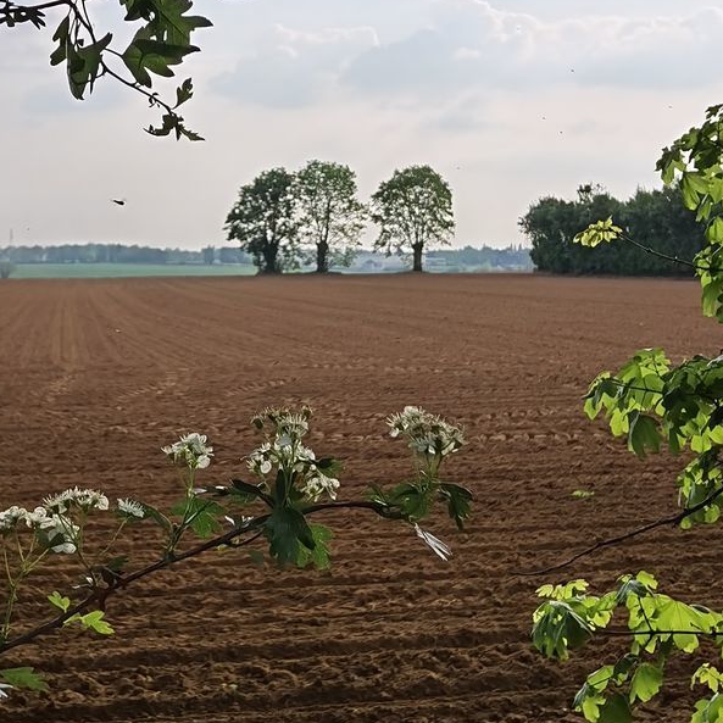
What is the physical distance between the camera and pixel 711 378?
293 centimetres

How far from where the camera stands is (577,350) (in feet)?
103

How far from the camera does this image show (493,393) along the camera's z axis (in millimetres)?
23239

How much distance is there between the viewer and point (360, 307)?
2114 inches

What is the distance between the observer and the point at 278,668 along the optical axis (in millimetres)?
8406

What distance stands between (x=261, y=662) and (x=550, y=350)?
24156mm

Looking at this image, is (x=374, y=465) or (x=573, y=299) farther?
(x=573, y=299)

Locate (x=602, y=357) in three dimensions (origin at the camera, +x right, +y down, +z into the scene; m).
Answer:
(6.85, -0.24, 29.02)

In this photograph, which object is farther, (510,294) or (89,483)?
(510,294)

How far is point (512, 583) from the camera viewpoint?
33.8 ft

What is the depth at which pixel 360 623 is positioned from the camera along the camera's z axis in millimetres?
9374

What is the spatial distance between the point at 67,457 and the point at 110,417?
13.6 ft

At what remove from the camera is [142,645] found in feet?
28.9

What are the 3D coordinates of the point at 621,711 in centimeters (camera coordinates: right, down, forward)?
(69, 92, 289)

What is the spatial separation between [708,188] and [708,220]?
0.11m

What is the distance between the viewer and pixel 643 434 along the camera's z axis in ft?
10.2

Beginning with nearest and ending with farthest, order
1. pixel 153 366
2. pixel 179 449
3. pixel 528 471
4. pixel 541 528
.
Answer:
pixel 179 449, pixel 541 528, pixel 528 471, pixel 153 366

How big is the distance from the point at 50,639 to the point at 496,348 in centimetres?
2530

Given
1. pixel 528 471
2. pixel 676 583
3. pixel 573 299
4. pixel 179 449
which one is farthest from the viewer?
pixel 573 299

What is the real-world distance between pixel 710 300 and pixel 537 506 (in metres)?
10.3

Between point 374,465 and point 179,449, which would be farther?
point 374,465

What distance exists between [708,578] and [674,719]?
3.10m

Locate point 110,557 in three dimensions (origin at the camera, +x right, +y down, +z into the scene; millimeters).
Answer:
(-479, 361, 1922)
